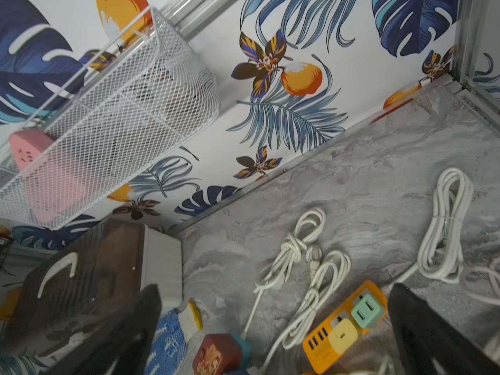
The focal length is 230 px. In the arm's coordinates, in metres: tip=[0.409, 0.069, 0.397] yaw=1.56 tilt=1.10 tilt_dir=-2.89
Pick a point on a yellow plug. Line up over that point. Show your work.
Yellow plug: pixel (342, 336)
Where the gripper would land: (379, 321)
Gap right in the image: about -0.057 m
Gap up in the image: about -0.019 m
Image right, in the arm's axes = (cos(yaw), sin(yaw)) = (cos(1.56), sin(1.56)) = (0.011, 1.000)
Image up, in the arm's axes = (-sin(yaw), cos(yaw)) = (-1.000, 0.011)
Move = gap right * image right + gap up * image up = -0.057 * (0.011, 1.000) + (-0.019) * (-1.000, 0.011) = (0.018, -0.057) m
Goal = tip + move = (0.409, 0.069) + (0.018, -0.057) = (0.427, 0.012) m
Distance to move = sqrt(0.018^2 + (-0.057)^2) = 0.060 m
Already lined up (within 0.02 m)? 0.060 >= 0.02, so no
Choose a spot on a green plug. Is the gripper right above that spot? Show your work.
Green plug: pixel (367, 310)
Where the gripper would land: (379, 321)
Gap right in the image: about -0.014 m
Gap up in the image: about 0.013 m
Image right, in the arm's axes = (cos(yaw), sin(yaw)) = (cos(1.56), sin(1.56)) = (0.011, 1.000)
Image up, in the arm's axes = (-sin(yaw), cos(yaw)) = (-1.000, 0.011)
Move = gap right * image right + gap up * image up = -0.014 * (0.011, 1.000) + 0.013 * (-1.000, 0.011) = (-0.013, -0.014) m
Goal = tip + move = (0.409, 0.069) + (-0.013, -0.014) = (0.396, 0.055) m
Distance to move = sqrt((-0.013)^2 + (-0.014)^2) = 0.019 m
Lined up (within 0.02 m)? 0.019 < 0.02, so yes
